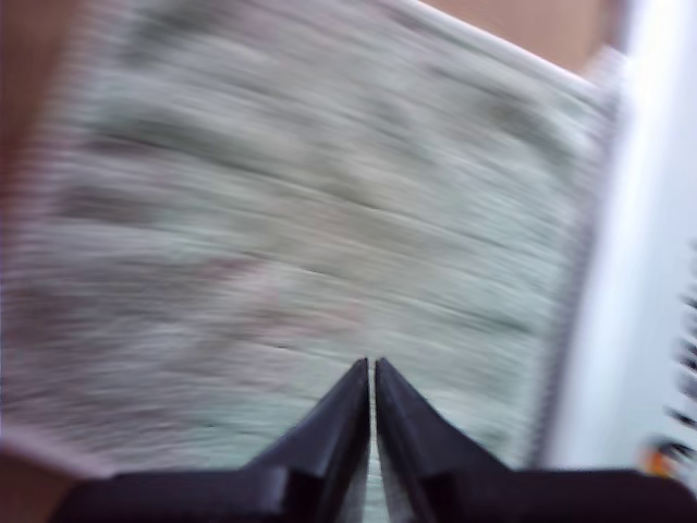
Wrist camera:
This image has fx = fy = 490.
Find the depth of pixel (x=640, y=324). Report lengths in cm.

around 29.8 centimeters

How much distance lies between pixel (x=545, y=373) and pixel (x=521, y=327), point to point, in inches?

around 1.2 inches

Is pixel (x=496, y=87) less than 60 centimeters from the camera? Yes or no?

yes

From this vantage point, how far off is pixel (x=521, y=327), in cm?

around 27.8 centimeters

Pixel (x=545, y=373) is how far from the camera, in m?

around 0.283 meters

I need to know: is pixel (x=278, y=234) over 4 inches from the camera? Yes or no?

yes

